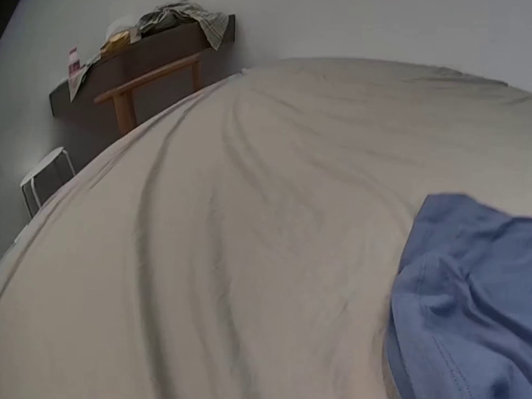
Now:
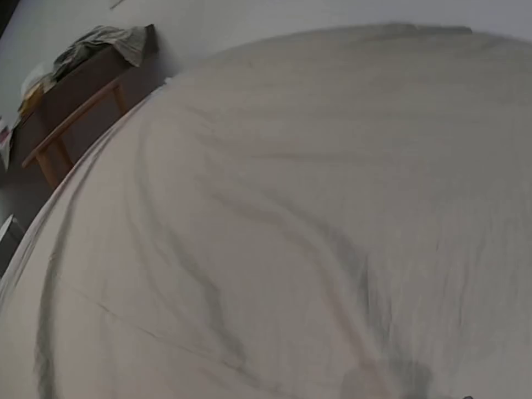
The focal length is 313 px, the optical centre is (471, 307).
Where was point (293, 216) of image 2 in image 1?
[376, 186]
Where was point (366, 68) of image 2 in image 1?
[422, 103]
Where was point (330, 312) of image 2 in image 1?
[399, 236]
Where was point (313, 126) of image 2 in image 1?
[386, 138]
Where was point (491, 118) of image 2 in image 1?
[510, 156]
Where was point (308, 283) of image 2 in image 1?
[386, 220]
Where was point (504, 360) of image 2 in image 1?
[496, 276]
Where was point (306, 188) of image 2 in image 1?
[384, 174]
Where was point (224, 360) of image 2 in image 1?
[326, 246]
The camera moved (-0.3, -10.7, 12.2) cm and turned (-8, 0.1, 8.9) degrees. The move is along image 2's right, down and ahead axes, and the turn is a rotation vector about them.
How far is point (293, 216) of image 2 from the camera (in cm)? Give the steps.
In image 1: (376, 186)
Lens distortion: too large to triangulate
Estimated depth: about 21.8 cm
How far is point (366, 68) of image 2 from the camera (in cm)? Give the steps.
In image 1: (422, 103)
Lens distortion: too large to triangulate
Estimated depth: about 45.2 cm
